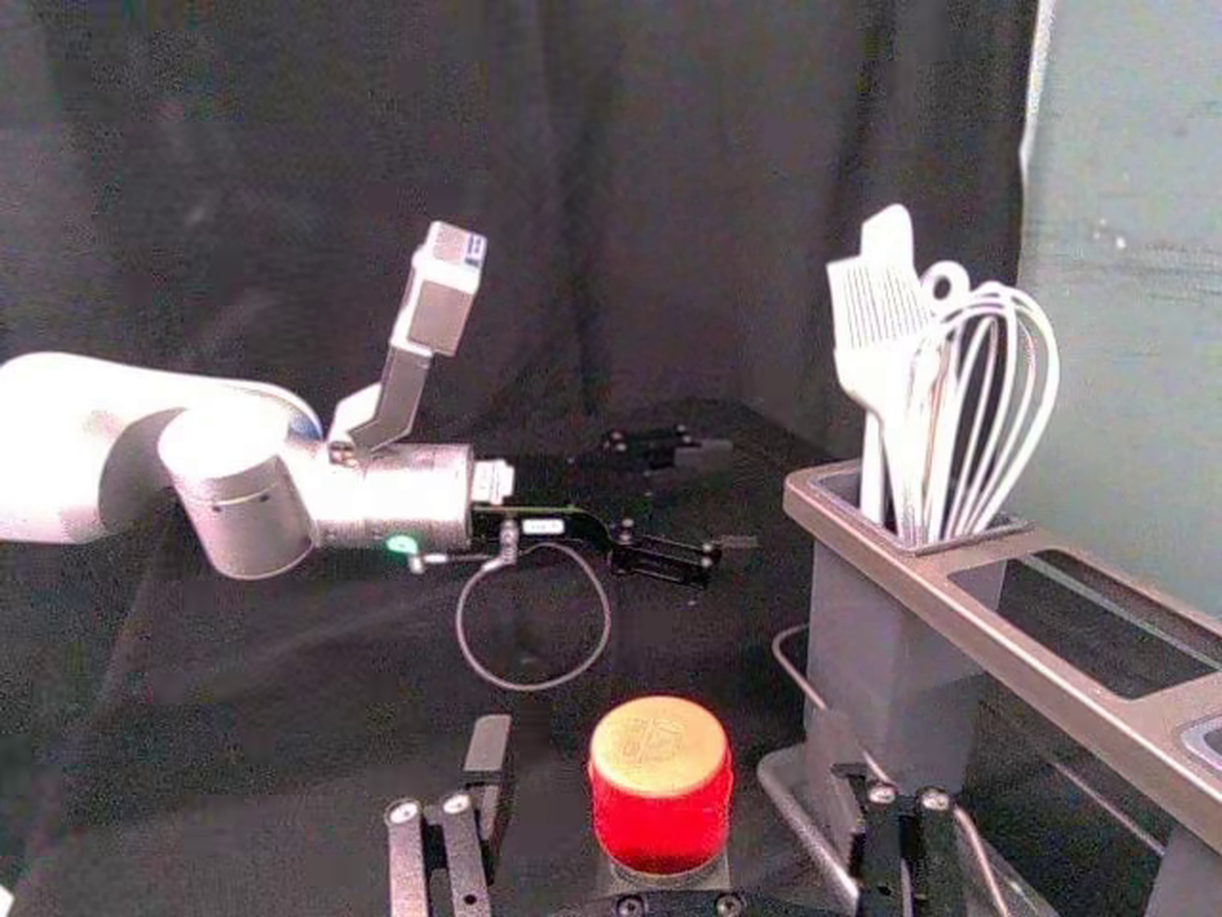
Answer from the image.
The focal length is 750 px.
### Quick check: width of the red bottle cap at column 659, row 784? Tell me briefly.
About 1.2 inches across.

